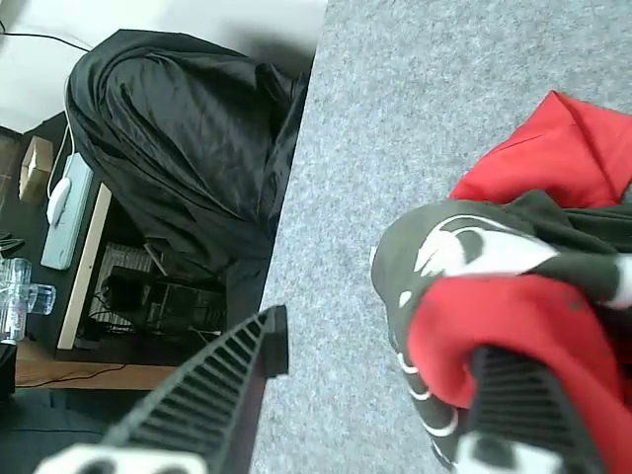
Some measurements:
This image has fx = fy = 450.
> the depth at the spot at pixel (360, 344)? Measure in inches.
13.0 inches
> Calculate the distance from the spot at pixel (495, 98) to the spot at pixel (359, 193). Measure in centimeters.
11.6 centimeters
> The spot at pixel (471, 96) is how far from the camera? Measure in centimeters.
31.2 centimeters
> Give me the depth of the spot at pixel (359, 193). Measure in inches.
14.0 inches
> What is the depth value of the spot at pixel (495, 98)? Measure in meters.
0.301 meters
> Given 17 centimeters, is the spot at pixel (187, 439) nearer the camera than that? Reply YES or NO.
YES
